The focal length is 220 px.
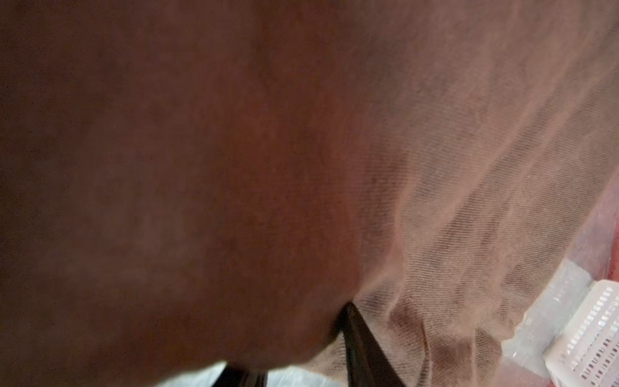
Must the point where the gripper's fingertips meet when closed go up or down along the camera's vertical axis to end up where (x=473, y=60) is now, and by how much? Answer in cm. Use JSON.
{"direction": "up", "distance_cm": 9.4}

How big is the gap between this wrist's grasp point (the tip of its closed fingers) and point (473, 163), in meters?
0.096

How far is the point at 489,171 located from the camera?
0.349 ft

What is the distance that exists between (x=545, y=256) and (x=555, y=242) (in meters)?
0.011

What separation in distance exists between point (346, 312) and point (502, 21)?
116 millimetres

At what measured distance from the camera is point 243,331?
7.1cm

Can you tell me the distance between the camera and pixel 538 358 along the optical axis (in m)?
0.412

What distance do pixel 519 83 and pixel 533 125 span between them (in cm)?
3.2

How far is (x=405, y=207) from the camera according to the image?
3.75 inches

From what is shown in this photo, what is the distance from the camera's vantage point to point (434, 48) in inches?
2.85

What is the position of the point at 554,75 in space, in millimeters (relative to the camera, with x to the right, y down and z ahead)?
(110, -48, 96)

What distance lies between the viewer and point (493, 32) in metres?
0.077

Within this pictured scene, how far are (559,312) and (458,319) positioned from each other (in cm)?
44.9

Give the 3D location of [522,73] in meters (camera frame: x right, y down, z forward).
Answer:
(0.088, -0.045, 0.088)

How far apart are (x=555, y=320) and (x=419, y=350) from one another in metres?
0.479

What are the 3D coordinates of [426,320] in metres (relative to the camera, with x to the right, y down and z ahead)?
(0.066, 0.067, 0.120)

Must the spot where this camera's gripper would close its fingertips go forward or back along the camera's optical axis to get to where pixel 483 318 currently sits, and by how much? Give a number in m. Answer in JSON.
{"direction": "forward", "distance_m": 0.051}

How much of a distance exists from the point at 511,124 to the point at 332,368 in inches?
5.03

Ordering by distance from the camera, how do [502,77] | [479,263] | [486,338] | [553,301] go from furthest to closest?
1. [553,301]
2. [486,338]
3. [479,263]
4. [502,77]

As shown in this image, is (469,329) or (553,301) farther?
(553,301)

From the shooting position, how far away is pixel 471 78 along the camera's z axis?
79 mm

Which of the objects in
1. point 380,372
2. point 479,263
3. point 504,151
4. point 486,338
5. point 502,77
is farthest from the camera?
point 486,338

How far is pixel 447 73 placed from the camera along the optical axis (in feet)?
0.247

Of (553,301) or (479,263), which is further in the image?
(553,301)

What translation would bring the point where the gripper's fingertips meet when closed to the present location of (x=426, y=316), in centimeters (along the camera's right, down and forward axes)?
(6.6, 1.3, 2.5)

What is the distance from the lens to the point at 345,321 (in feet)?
0.291

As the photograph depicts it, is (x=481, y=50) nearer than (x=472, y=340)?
Yes
